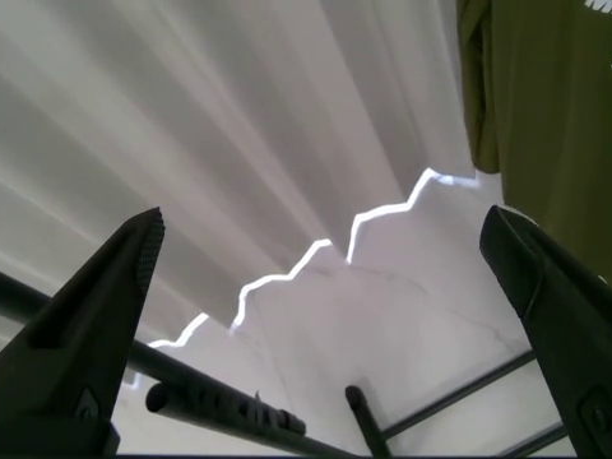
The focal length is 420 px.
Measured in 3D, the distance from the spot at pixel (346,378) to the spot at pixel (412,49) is 802 mm.
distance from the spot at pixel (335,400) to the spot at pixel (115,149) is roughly 778 mm
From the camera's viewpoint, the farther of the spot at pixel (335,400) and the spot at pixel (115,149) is the spot at pixel (335,400).
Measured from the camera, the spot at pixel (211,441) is 1091 mm away.
